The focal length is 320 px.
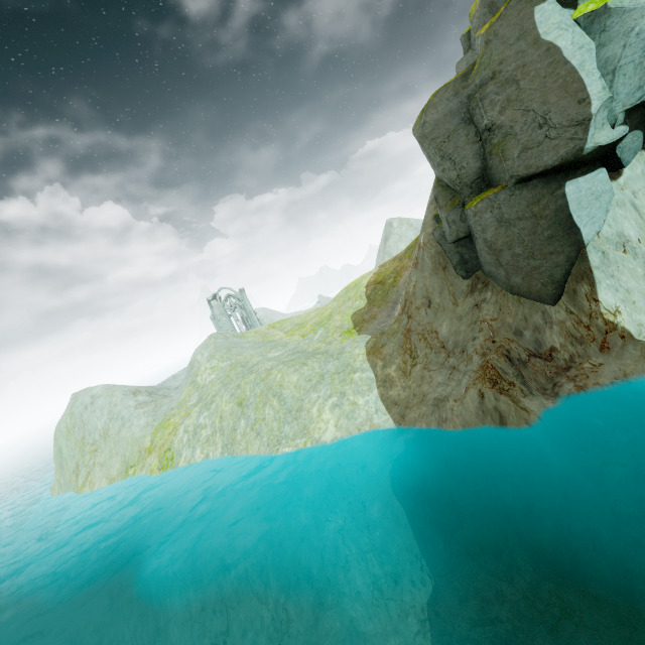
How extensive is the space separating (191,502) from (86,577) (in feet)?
33.2

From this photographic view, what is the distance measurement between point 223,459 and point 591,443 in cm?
2035

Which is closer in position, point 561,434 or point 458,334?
point 561,434

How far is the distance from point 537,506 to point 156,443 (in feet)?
89.5

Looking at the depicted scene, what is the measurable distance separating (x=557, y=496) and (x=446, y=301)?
9566mm

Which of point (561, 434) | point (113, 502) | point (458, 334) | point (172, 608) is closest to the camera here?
point (561, 434)

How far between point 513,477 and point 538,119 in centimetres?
1336

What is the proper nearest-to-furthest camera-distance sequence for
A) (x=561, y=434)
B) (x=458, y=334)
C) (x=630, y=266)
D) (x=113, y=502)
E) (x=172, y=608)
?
(x=561, y=434) → (x=630, y=266) → (x=458, y=334) → (x=172, y=608) → (x=113, y=502)

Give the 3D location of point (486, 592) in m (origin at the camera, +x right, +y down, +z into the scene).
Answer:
(5.78, 9.52, 11.38)

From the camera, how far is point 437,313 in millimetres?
17578

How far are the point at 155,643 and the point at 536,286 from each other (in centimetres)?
2613

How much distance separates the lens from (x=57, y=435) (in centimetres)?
3384

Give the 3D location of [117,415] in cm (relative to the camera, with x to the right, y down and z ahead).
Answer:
(-2022, 919, 3180)

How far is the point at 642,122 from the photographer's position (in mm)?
11781

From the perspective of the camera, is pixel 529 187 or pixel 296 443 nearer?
pixel 529 187

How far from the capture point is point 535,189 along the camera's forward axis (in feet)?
41.6

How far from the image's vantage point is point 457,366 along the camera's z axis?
588 inches

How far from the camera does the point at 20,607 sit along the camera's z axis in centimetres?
2512

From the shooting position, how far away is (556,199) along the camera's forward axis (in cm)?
1280

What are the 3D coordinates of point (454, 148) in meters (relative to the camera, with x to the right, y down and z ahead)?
(5.67, -7.50, 13.91)

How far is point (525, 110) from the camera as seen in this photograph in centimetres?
1208

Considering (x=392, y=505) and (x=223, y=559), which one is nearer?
(x=392, y=505)

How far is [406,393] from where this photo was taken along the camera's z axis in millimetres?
16734
